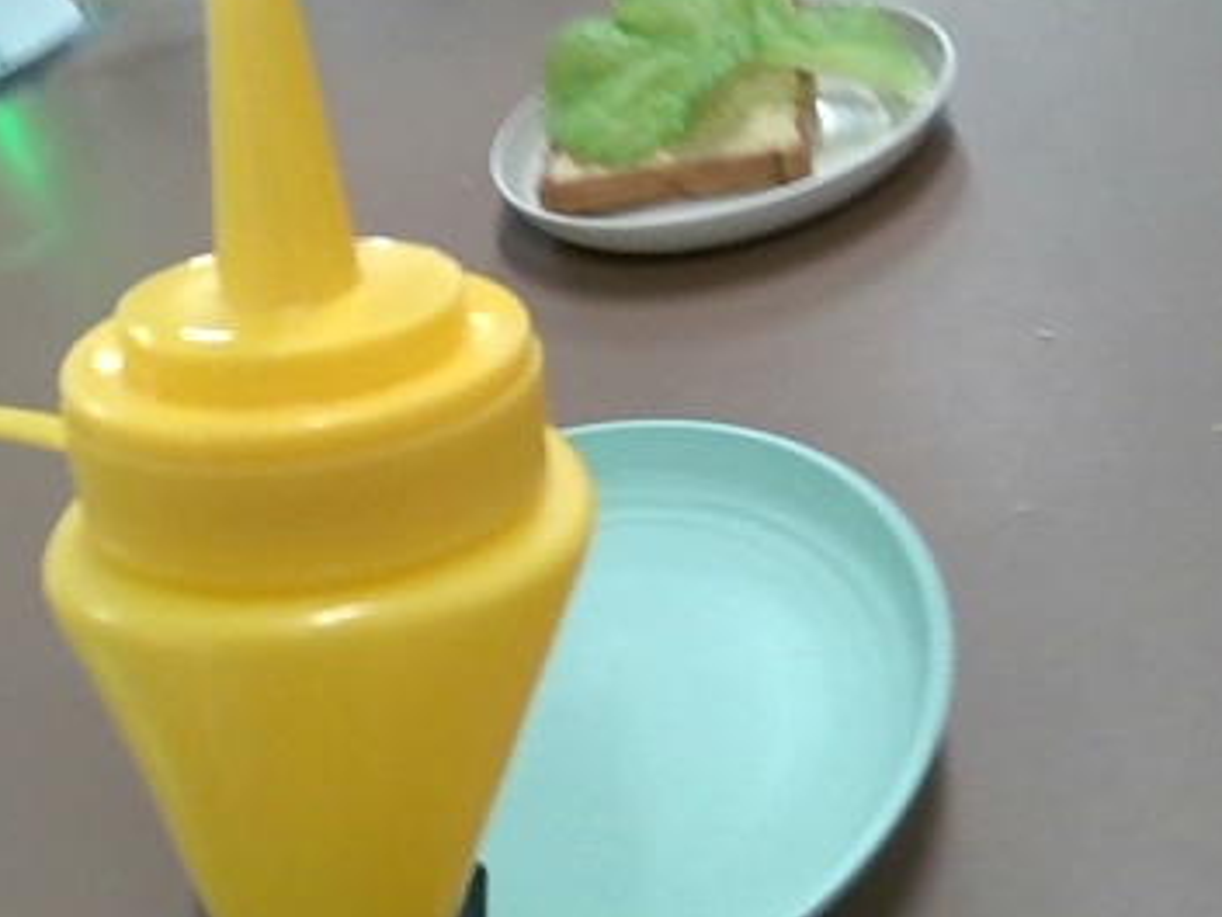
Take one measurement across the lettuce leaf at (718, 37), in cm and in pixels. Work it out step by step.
Real span: about 14.2 cm
Opposite edges: (546, 76), (865, 4)
Apparent span = sqrt((865 - 546)^2 + (76 - 4)^2) = 327 px
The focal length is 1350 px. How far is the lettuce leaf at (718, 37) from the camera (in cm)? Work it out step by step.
Depth = focal length * real span / apparent span = 1350 * 14.2 / 327 = 58.6 cm
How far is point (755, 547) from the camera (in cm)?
37.7
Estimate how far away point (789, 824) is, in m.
0.303
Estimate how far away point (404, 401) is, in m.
0.096
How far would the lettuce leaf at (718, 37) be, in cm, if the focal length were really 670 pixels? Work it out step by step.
Depth = focal length * real span / apparent span = 670 * 14.2 / 327 = 29.1 cm
